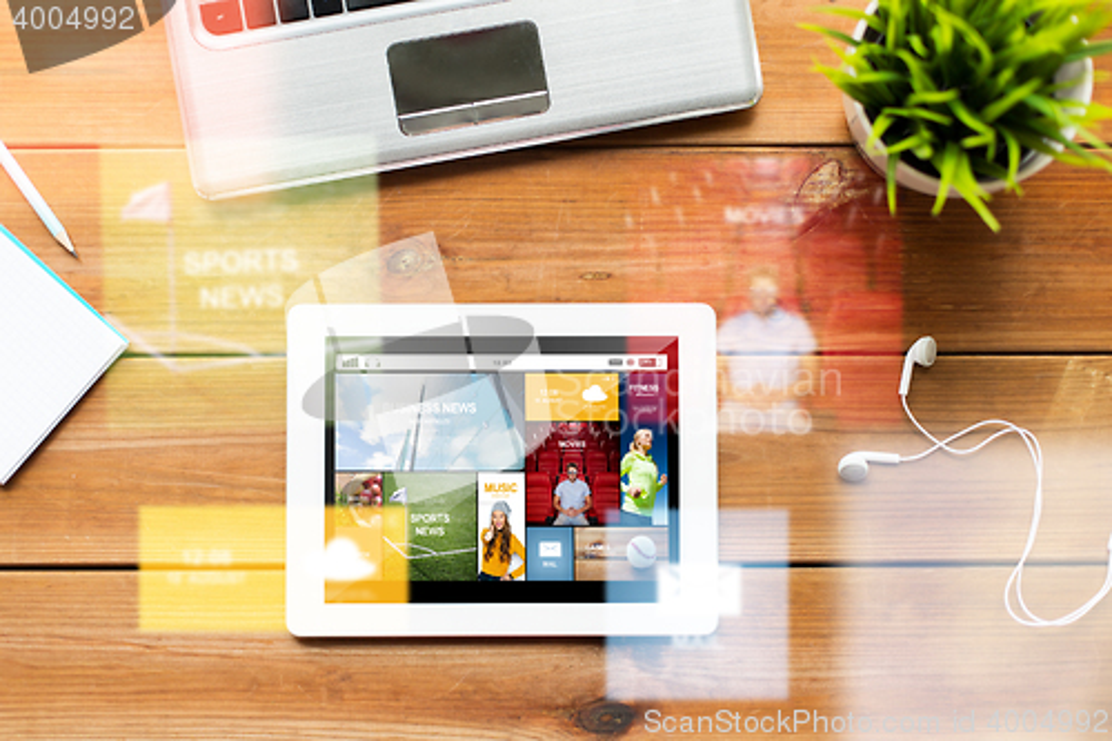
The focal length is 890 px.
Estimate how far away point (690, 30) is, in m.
0.486
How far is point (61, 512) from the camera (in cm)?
51.6
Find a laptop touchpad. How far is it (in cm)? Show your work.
Location: (468, 78)
Edge pixels: (394, 90), (543, 65)
Apparent size = sqrt((543 - 394)^2 + (90 - 65)^2) = 151 px
True size: about 8.3 cm
Depth = focal length * true size / apparent size = 890 * 8.3 / 151 = 48.9 cm
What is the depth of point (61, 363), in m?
0.510
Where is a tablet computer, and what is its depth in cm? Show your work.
Location: (501, 470)
Edge pixels: (288, 470), (715, 466)
Apparent size = sqrt((715 - 288)^2 + (470 - 466)^2) = 427 px
True size: about 24.4 cm
Depth = focal length * true size / apparent size = 890 * 24.4 / 427 = 50.9 cm
